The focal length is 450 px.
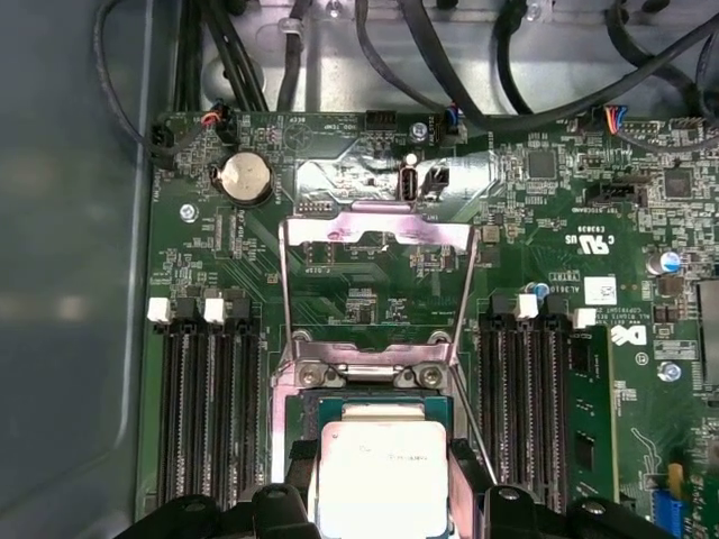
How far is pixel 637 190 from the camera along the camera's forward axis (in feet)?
0.592

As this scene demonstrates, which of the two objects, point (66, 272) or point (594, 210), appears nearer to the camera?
point (66, 272)

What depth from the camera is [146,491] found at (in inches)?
6.70

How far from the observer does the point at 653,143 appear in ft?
0.618

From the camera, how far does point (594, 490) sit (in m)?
0.152

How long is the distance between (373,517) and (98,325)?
113 mm

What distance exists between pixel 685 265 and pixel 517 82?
10.7cm

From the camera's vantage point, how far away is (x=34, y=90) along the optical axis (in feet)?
0.393

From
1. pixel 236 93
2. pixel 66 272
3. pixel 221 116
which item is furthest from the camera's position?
pixel 236 93

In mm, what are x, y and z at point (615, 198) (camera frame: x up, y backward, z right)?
(31, -178, 104)

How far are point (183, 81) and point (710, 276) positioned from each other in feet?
0.803

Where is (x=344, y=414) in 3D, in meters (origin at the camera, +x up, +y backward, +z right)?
(-0.048, -0.152, -0.004)

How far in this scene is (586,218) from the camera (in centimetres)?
18.5

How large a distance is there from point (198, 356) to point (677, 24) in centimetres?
26.5

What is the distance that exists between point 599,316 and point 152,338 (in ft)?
0.590

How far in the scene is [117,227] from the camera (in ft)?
0.537

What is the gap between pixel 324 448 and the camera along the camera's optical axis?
147mm

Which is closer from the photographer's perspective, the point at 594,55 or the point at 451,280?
the point at 451,280

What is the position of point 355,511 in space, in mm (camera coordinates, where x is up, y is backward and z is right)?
(-78, -145, -1)

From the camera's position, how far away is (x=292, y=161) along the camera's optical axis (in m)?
0.186

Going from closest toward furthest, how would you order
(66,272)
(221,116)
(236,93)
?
(66,272) → (221,116) → (236,93)

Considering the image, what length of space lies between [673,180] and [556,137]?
0.052 m

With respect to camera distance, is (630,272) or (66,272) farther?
(630,272)
